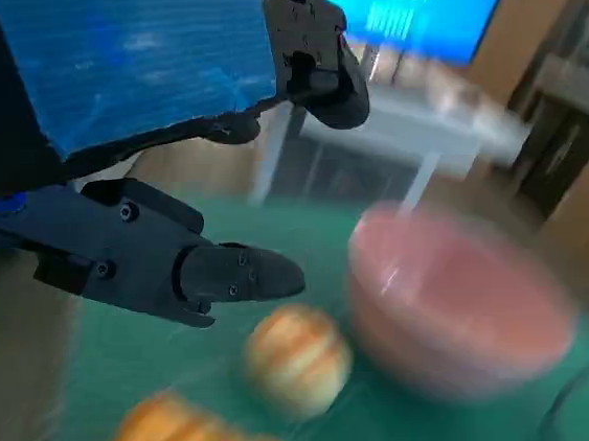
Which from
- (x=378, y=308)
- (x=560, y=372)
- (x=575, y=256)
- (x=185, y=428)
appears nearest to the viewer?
(x=185, y=428)

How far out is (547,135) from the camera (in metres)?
2.753

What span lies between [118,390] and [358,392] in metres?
0.189

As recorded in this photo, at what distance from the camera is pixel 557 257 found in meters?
2.437

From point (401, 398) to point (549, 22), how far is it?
3.392 metres

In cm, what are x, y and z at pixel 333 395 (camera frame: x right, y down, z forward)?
(2.9, 13.1, 30.7)

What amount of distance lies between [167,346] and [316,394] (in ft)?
0.405

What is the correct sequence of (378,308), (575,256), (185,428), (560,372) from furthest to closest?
(575,256) → (560,372) → (378,308) → (185,428)

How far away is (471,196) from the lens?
2.850 metres

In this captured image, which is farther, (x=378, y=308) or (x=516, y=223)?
(x=516, y=223)

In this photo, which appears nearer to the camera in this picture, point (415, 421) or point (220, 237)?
point (415, 421)

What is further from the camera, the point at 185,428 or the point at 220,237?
the point at 220,237

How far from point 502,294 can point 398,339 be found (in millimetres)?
167

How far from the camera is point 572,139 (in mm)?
2576

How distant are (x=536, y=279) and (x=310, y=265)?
229 mm

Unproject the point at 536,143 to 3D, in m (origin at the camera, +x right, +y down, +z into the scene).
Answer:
(1.665, -0.530, 2.833)

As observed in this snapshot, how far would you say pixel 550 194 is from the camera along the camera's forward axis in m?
2.635

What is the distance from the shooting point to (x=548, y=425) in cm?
38.3

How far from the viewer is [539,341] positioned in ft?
1.161

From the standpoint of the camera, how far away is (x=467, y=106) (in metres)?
1.347

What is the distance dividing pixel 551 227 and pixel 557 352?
2663mm

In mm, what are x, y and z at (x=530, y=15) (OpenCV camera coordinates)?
(1692, -1472, 2931)

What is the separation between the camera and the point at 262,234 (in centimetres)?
50.2
